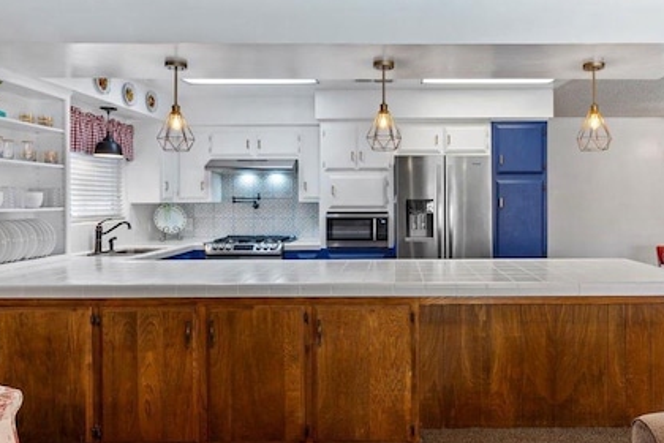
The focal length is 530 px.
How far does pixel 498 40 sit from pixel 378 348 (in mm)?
1657

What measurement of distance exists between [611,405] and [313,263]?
1952mm

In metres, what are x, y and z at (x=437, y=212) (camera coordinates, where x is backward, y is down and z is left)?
(-4.96, -0.09, -1.01)

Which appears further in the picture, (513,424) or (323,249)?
(323,249)

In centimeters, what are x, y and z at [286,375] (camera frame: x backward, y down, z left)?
(-271, 76, 21)

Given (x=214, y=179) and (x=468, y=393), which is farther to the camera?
(x=214, y=179)

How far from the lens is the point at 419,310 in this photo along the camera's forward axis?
107 inches

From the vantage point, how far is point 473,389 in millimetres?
2937

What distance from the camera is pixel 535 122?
4.87 metres

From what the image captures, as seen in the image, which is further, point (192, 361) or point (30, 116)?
point (30, 116)

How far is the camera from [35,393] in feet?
9.27

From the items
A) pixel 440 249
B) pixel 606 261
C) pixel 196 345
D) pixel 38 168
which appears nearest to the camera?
pixel 196 345

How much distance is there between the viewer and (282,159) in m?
5.53

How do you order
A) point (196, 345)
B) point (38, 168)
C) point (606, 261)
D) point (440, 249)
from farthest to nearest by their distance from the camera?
point (440, 249)
point (38, 168)
point (606, 261)
point (196, 345)

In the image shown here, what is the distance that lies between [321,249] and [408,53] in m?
2.79

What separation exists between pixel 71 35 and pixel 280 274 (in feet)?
5.20

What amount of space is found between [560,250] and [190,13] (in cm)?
532

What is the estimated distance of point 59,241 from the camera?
4048 millimetres

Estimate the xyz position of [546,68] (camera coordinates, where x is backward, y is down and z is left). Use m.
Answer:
(-3.01, -0.92, -1.29)

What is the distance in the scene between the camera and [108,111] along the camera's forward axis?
503 cm

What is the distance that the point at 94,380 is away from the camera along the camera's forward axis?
2.80 metres

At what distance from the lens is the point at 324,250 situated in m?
5.20

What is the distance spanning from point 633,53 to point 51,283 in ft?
10.5
